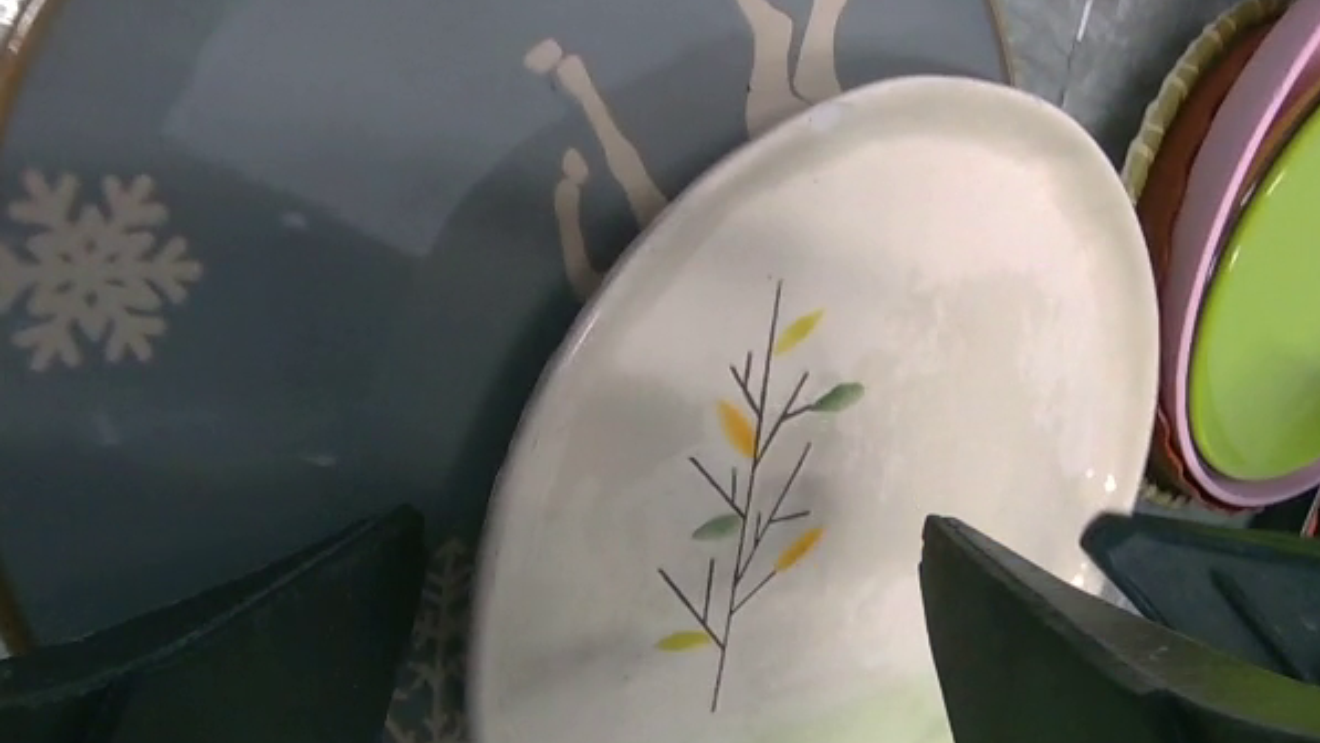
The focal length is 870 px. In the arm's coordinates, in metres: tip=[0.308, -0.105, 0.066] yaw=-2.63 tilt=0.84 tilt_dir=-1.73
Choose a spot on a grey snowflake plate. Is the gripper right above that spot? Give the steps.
Grey snowflake plate: at (337, 147)
Going straight down, the gripper lands at: (638, 512)
Error right in the picture: about -0.044 m
Error up in the picture: about 0.062 m
Picture right, in the arm's axes = (cos(yaw), sin(yaw)) = (cos(-2.63), sin(-2.63)) = (-0.872, -0.490)
Picture up, in the arm's axes = (-sin(yaw), cos(yaw)) = (0.490, -0.872)
Move = error right * picture right + error up * picture up = -0.044 * (-0.872, -0.490) + 0.062 * (0.490, -0.872) = (0.069, -0.033) m
Goal = tip + move = (0.308, -0.105) + (0.069, -0.033) = (0.377, -0.138) m
Length of the move = sqrt(0.069^2 + (-0.033)^2) = 0.076 m
Lined up (within 0.02 m)? 0.076 >= 0.02, so no
